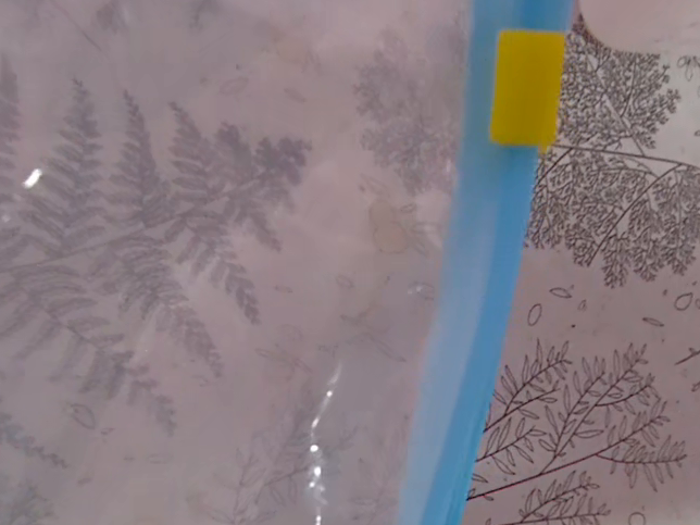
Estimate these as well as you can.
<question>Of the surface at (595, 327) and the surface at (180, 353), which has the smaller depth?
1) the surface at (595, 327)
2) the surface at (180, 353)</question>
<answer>2</answer>
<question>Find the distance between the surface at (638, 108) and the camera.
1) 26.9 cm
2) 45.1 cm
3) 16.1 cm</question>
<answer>1</answer>
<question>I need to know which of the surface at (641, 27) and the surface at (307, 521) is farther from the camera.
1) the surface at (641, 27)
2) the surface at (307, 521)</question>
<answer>1</answer>
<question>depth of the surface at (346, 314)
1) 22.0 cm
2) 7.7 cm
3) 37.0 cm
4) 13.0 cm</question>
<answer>1</answer>
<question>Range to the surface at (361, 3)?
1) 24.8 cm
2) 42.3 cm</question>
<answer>1</answer>
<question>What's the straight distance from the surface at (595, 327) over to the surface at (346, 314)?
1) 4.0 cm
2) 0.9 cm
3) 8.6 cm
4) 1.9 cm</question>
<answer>3</answer>
